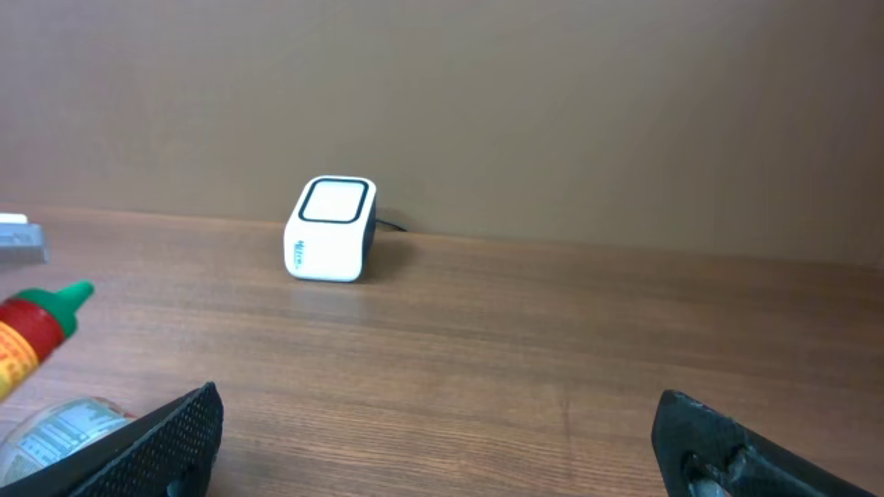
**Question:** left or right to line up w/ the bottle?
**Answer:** left

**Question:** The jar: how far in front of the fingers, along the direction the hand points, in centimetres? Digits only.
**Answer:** 9

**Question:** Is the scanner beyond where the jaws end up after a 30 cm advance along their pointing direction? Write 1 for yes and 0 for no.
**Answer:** 1

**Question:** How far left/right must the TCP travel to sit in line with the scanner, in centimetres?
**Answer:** 12 to the left

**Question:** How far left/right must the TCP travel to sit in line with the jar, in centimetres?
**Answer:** 19 to the left

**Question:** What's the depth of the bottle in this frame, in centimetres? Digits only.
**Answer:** 20

